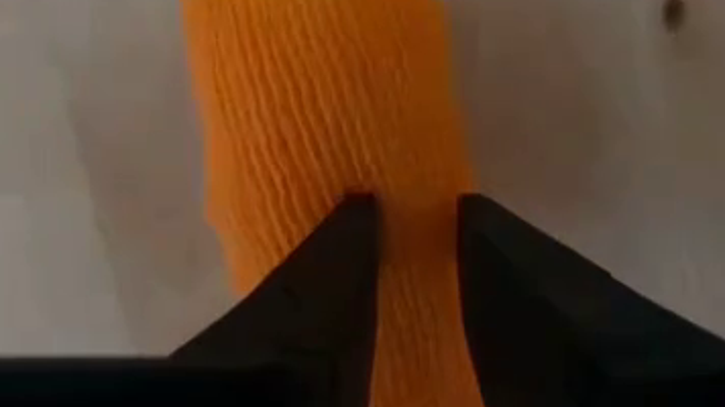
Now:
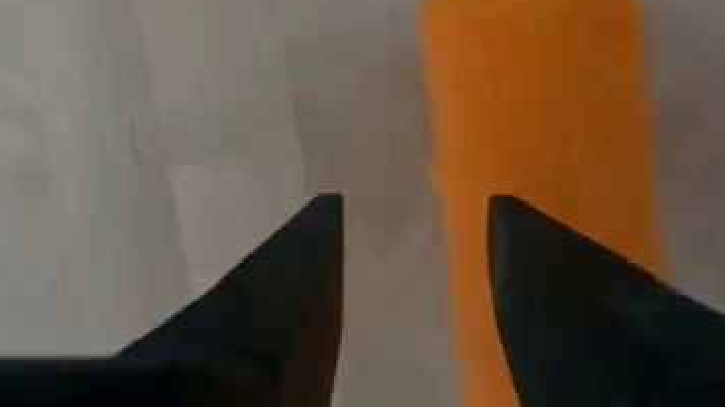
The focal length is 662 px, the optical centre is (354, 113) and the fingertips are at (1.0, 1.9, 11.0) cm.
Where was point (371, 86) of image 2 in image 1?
[150, 101]
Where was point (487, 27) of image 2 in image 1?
[254, 32]
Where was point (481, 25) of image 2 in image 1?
[247, 29]
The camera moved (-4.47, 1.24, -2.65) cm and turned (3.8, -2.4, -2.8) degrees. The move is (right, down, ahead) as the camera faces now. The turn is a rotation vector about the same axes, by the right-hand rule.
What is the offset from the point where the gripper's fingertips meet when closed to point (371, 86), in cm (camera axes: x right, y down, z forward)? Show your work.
In image 1: (150, 101)
Lens distortion: small
With the camera's turn undone = (150, 101) rotated by (-3.8, 2.4, 2.8) degrees = (180, 136)
Parallax in x = 180 − 371 = -191 px
Pixels from centre = 180 − 354 = -174 px
Depth = (focal length × move right − pixels from centre × move ahead) ÷ parallax = (662 × (-4.47) − (-174) × (-2.65)) ÷ (-191) = (-2959.14 − 461.1) ÷ (-191) = -3420.24 ÷ (-191) = 17.9 cm
Right of the camera = (x − centre x) × depth ÷ focal length = (371 − 354) × 17.9 ÷ 662 = 0.5 cm
Down from the camera = (y − centre y) × depth ÷ focal length = (86 − 113) × 17.9 ÷ 662 = -0.7 cm
From the fingertips = (right, down, depth) − fingertips = (0.5, -0.7, 17.9) − (1.0, 1.9, 11.0) = (-0.5, -2.6, 6.9) cm
Between the fingers? no
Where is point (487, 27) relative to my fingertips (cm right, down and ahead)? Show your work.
In image 1: (254, 32)
Lens distortion: small
With the camera's turn undone = (254, 32) rotated by (-3.8, 2.4, 2.8) degrees = (286, 73)
Parallax in x = 286 − 487 = -201 px
Pixels from centre = 286 − 354 = -68 px
Depth = (focal length × move right − pixels from centre × move ahead) ÷ parallax = (662 × (-4.47) − (-68) × (-2.65)) ÷ (-201) = (-2959.14 − 180.2) ÷ (-201) = -3139.34 ÷ (-201) = 15.6 cm
Right of the camera = (x − centre x) × depth ÷ focal length = (487 − 354) × 15.6 ÷ 662 = 3.1 cm
Down from the camera = (y − centre y) × depth ÷ focal length = (27 − 113) × 15.6 ÷ 662 = -2.0 cm
From the fingertips = (right, down, depth) − fingertips = (3.1, -2.0, 15.6) − (1.0, 1.9, 11.0) = (2.1, -3.9, 4.6) cm
Between the fingers? no
